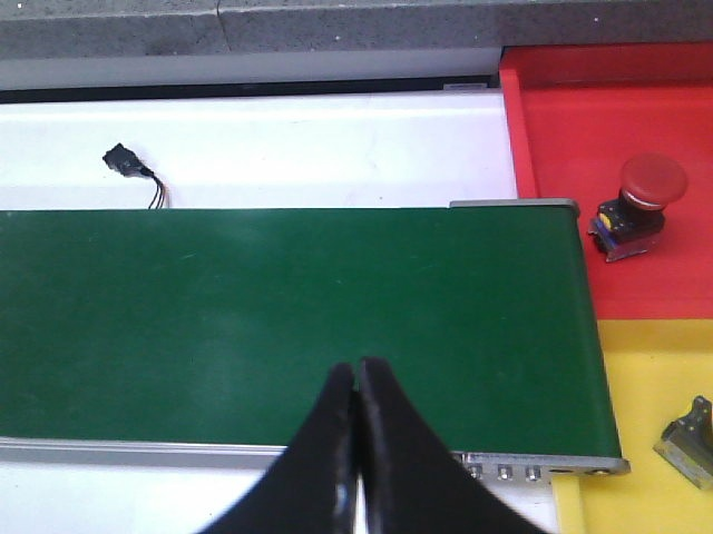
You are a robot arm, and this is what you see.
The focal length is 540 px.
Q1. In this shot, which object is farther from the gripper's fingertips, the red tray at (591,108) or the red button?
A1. the red tray

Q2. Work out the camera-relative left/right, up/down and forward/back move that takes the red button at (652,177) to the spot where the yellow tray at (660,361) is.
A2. right: 0.013 m, down: 0.112 m, forward: 0.015 m

